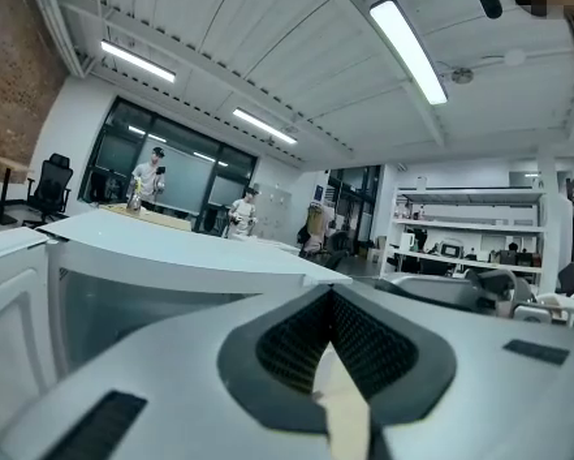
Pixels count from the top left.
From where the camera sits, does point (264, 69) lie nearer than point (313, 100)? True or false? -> true
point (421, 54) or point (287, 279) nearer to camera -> point (287, 279)
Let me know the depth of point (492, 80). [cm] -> 95.5 centimetres
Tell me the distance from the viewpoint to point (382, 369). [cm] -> 6.9 centimetres
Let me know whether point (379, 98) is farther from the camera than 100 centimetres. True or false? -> true
